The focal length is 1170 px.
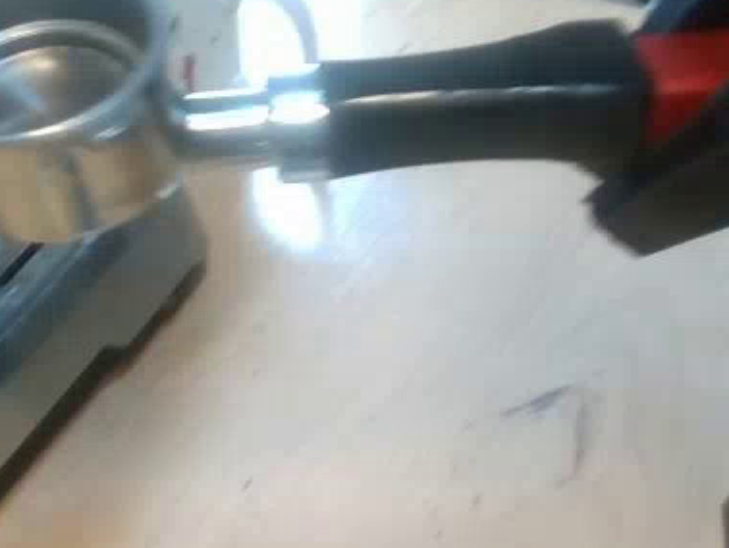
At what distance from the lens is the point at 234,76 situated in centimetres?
57.4

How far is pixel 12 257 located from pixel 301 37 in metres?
0.18

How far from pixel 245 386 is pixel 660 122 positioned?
24.9 cm

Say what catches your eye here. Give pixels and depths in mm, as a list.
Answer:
- metal holder (37, 103): 270 mm

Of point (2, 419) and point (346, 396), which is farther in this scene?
point (346, 396)

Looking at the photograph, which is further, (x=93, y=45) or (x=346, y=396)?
(x=346, y=396)

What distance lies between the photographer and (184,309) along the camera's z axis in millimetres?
501

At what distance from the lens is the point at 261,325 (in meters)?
0.49

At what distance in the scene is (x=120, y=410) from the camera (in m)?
0.46

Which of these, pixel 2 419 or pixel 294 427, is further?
pixel 294 427

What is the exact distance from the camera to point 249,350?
48.3cm

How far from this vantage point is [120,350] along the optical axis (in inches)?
19.02

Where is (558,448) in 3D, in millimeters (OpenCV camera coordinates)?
(73, 66, 444)

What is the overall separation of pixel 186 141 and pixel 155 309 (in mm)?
230

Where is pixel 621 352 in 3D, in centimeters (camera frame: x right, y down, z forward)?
(10.4, 3.2, 48.2)

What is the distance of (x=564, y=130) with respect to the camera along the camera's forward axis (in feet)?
0.86

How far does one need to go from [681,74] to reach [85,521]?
10.51 inches

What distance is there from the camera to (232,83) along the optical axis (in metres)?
0.57
